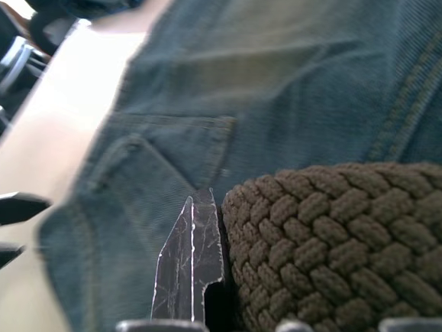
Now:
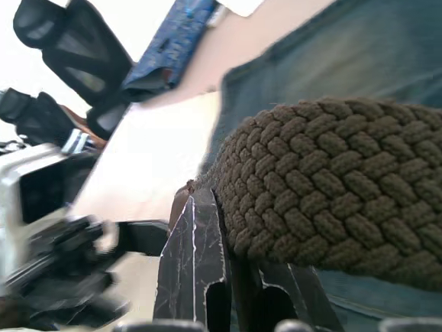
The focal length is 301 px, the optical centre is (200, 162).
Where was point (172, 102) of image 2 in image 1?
[131, 29]
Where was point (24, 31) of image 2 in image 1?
out of view
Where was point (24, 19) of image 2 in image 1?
out of view
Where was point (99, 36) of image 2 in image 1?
out of view
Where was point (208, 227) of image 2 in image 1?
on the gripper
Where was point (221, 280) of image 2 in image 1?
on the gripper
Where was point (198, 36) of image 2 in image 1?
out of view
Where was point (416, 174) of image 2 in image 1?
on the gripper
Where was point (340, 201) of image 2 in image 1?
on the gripper
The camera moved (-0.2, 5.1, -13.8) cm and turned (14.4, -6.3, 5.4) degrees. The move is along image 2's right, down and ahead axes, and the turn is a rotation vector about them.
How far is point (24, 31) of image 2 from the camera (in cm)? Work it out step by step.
Match in image 1: out of view, so can't triangulate
Depth by eye: about 107.2 cm
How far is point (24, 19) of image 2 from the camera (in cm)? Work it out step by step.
Match in image 1: out of view, so can't triangulate
Depth by eye: about 104.3 cm
